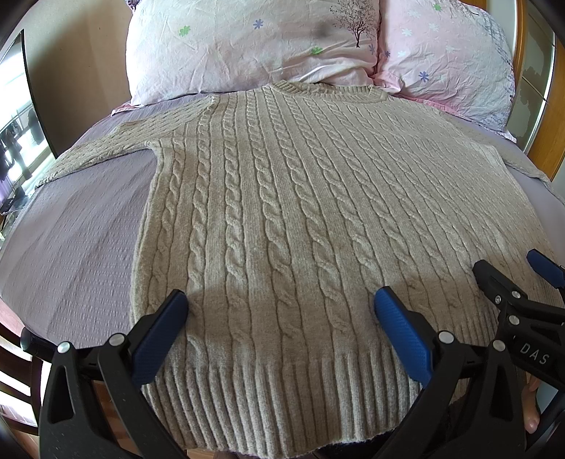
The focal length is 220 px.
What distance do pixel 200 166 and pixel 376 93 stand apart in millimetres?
376

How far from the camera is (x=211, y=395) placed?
8.0 cm

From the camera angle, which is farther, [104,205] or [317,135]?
[317,135]

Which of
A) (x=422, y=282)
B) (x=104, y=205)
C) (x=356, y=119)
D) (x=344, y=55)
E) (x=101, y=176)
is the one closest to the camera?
(x=422, y=282)

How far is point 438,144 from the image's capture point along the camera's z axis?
0.782 ft

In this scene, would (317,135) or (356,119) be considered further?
(356,119)

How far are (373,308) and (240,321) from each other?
0.228 ft

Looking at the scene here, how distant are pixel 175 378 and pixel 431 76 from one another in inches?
24.41

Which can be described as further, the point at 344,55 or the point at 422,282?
the point at 344,55

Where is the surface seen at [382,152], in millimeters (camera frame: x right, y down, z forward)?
(105, -82, 209)

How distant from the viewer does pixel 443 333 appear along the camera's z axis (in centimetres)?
6.2

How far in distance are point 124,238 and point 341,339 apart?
6.51 inches

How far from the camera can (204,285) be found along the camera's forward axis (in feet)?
0.381

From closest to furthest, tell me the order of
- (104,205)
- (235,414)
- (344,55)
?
(235,414)
(104,205)
(344,55)

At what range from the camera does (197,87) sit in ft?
1.135

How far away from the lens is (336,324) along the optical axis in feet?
0.338

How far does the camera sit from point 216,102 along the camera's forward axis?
302mm

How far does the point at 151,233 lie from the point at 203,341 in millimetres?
82

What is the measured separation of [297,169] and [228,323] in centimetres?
13.1

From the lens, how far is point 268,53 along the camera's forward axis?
1.014ft

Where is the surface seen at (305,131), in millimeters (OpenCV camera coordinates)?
(26, -110, 233)

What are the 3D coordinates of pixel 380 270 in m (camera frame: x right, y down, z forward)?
(0.058, 0.024, 0.121)

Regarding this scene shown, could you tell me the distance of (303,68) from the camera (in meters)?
0.338
